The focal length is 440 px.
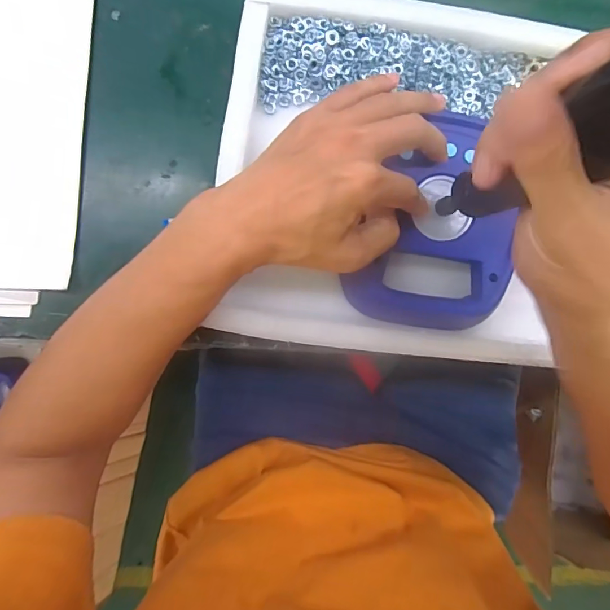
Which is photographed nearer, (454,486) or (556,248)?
(556,248)

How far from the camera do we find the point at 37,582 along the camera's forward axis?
0.286m

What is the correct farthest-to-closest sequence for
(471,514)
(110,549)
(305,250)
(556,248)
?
(110,549)
(471,514)
(305,250)
(556,248)

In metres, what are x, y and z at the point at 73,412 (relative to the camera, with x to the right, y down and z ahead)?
(-0.165, 0.072, 0.336)

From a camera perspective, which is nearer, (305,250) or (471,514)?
(305,250)

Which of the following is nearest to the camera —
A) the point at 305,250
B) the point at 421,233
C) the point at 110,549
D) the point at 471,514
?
the point at 305,250

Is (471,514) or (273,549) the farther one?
(471,514)

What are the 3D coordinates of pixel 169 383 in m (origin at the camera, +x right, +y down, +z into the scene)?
(-0.272, 0.146, 0.930)

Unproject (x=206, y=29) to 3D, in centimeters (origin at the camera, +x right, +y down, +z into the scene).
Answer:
(-9.0, -25.5, 37.4)

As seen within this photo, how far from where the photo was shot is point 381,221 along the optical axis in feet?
0.984

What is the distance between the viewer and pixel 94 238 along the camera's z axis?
1.242 ft

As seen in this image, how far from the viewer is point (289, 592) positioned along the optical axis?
0.373 m

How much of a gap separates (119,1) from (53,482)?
0.395 m

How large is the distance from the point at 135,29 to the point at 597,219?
0.396m

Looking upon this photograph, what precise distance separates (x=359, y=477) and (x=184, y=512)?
193mm

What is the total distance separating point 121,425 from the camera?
14.46 inches

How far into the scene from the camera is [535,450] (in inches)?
28.28

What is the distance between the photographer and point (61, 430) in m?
0.337

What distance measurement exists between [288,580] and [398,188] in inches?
12.62

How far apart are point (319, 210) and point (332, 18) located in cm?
19.6

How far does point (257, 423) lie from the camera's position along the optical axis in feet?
1.806

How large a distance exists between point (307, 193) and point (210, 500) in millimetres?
370

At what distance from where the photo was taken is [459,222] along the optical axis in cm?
33.7
